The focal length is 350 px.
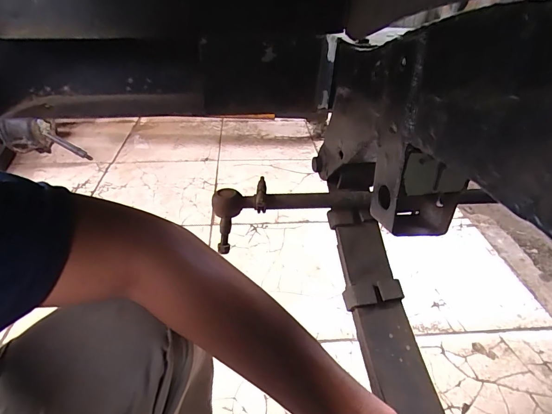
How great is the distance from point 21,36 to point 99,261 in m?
0.274

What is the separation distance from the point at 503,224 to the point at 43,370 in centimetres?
123.5

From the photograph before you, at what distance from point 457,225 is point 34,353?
1.123 metres

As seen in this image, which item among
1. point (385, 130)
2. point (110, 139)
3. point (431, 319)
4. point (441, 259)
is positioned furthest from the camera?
point (110, 139)

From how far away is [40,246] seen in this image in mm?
204

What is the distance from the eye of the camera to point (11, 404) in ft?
0.733

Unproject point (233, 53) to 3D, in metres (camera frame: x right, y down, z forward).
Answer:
(-0.056, -0.203, 0.469)

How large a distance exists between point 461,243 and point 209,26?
3.137 feet

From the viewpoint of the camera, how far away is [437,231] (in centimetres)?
35.4

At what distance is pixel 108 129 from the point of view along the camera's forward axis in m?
1.532

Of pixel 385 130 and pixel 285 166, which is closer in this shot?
pixel 385 130

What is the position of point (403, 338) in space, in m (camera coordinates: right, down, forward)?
(0.155, 0.159, 0.430)

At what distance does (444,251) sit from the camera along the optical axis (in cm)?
100.4

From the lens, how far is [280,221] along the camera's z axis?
1.104 meters

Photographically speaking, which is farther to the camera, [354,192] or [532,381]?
[532,381]

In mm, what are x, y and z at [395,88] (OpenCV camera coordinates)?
(103, -102, 305)

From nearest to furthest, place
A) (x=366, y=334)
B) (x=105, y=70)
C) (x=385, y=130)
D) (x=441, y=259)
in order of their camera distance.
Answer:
(x=385, y=130), (x=366, y=334), (x=105, y=70), (x=441, y=259)

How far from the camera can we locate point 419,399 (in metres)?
0.398

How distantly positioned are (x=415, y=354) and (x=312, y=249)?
578 millimetres

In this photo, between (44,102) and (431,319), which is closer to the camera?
(44,102)

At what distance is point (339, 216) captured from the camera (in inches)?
19.50

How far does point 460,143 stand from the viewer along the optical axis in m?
0.241

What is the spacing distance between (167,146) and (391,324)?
49.48 inches
